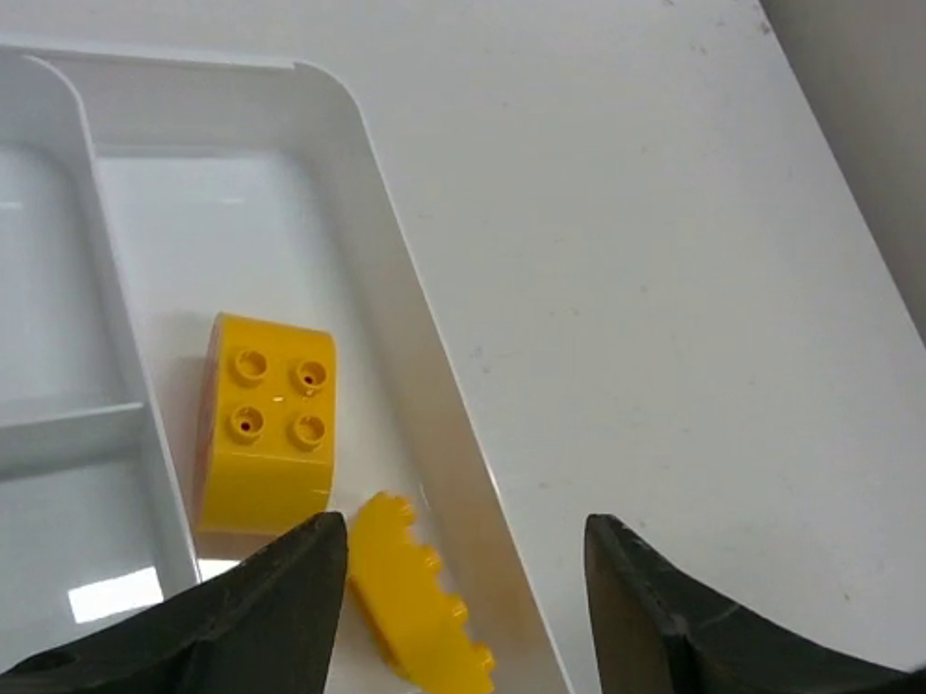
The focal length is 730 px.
the yellow lego @ 266,420 distance from fingertips:
7.2 cm.
